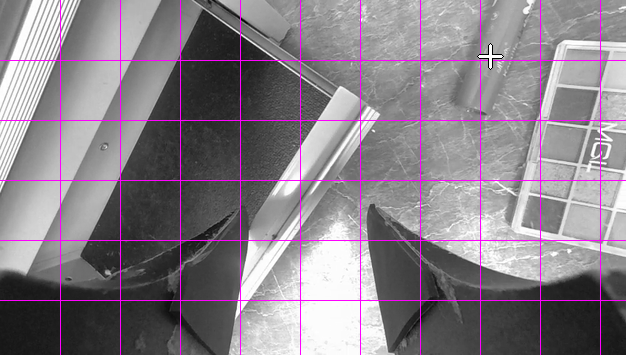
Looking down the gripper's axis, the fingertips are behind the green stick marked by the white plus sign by 7.1cm.
